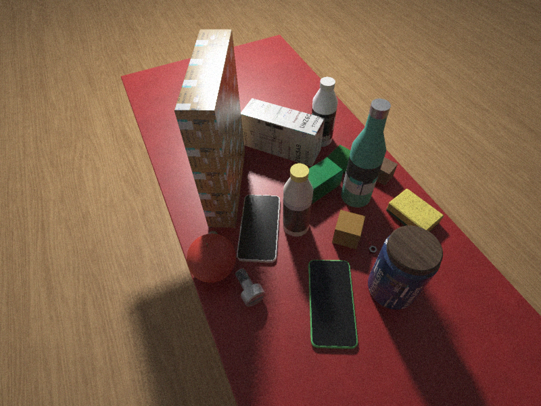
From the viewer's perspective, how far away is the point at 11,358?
1.210m

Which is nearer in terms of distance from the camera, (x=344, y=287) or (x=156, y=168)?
(x=344, y=287)

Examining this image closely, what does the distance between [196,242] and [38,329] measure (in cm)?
103.3

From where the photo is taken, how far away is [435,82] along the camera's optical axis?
6.812ft

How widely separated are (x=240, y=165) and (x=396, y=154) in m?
1.205

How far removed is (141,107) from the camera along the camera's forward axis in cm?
93.0

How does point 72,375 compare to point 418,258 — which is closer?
point 418,258

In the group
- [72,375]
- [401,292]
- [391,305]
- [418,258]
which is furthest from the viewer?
[72,375]

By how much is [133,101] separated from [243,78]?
0.302m

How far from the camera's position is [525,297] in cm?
130.1

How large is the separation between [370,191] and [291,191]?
0.615 feet

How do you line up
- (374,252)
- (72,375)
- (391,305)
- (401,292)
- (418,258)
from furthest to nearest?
(72,375), (374,252), (391,305), (401,292), (418,258)

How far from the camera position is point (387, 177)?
2.426ft

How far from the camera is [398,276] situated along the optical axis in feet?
1.678

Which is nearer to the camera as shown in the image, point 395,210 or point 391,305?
point 391,305

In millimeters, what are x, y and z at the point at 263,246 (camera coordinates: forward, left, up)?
(667, 13, -81)

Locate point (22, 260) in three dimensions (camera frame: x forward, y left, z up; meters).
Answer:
(1.433, 0.989, -0.228)

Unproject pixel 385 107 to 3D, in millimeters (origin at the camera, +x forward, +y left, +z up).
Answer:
(554, -177, 147)

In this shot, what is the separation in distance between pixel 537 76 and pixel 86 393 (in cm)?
269.4

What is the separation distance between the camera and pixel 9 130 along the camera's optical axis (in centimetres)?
190.1

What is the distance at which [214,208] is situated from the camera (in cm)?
65.2

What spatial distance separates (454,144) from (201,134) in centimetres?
162.5

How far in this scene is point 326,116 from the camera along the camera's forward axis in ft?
2.497
